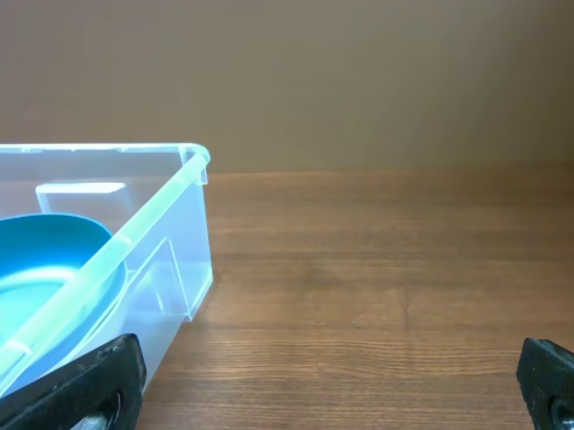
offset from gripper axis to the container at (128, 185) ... Left: 20.9 cm, then down: 6.5 cm
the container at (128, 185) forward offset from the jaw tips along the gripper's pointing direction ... 28.2 cm
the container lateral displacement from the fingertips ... Left: 20.9 cm
